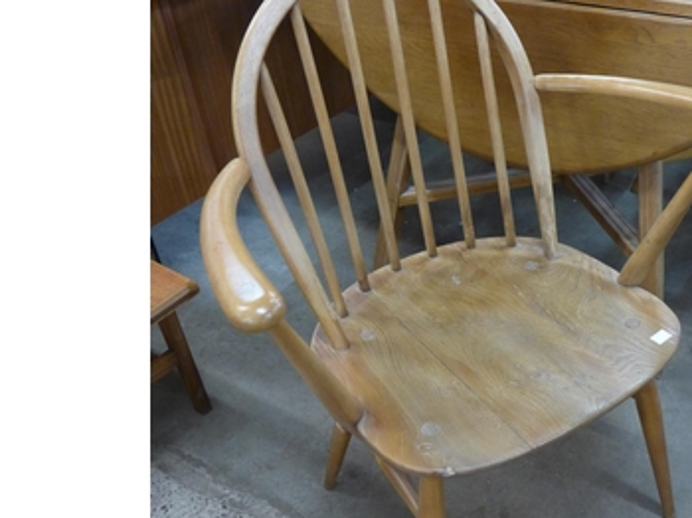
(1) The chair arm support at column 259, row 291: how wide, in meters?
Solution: roughly 0.052 m
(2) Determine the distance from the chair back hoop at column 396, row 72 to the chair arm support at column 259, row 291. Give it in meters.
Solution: It comes to 0.474 m.
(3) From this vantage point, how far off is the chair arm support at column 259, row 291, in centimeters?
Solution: That's 86.5 cm.
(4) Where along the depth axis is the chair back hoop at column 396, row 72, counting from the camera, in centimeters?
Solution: About 123.3 cm.
